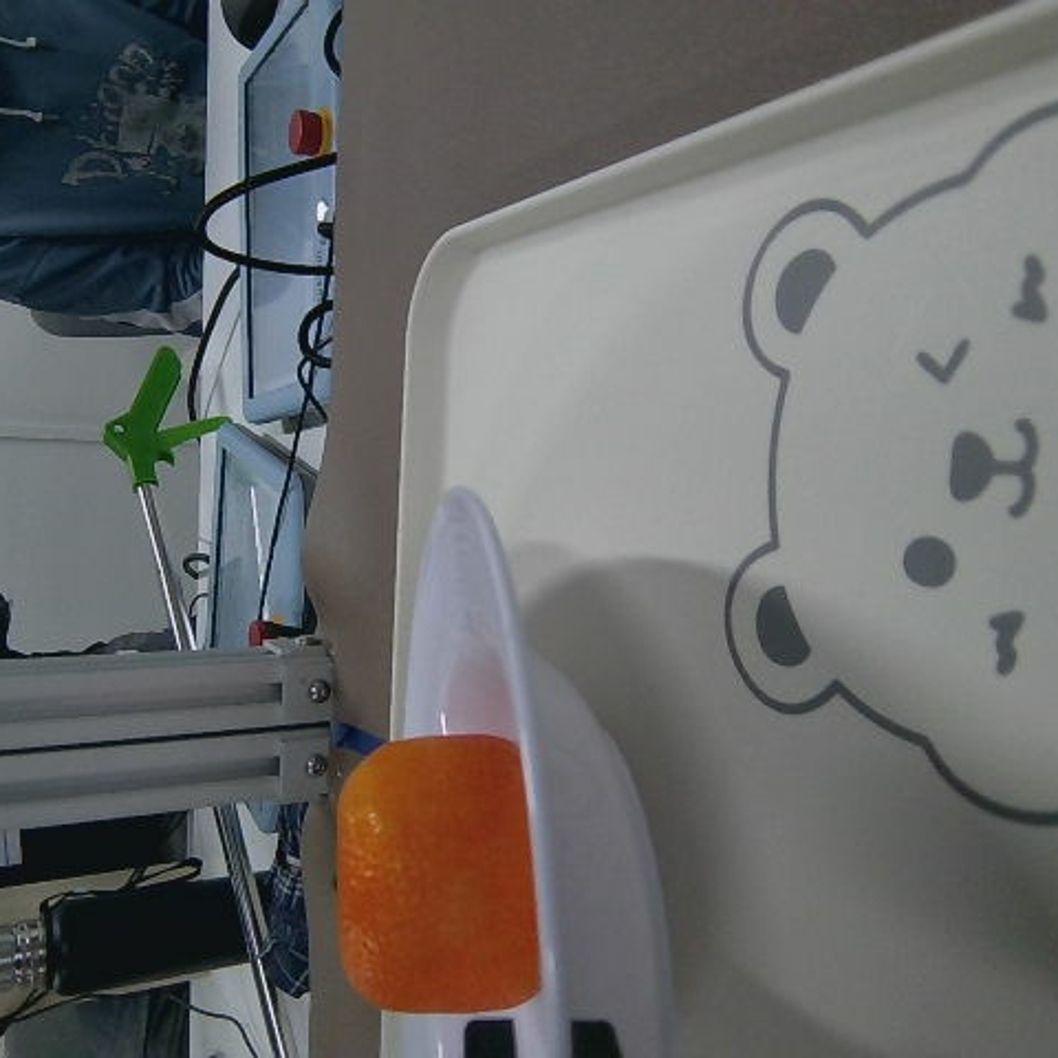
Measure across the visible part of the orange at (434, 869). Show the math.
True span ≈ 5.2 cm
Edge pixels: (427, 737), (443, 1010)
Span in the image = √((443 − 427)² + (1010 − 737)²) = 273 px
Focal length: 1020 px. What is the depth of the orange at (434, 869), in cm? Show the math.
Distance from the camera = focal length × true span ÷ span in the image = 1020 × 5.2 ÷ 273 = 19.4 cm
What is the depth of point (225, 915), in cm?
80.7
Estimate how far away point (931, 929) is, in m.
0.179
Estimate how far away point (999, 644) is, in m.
0.168
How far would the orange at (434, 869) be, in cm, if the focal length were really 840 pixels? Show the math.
Distance from the camera = focal length × true span ÷ span in the image = 840 × 5.2 ÷ 273 = 16.0 cm
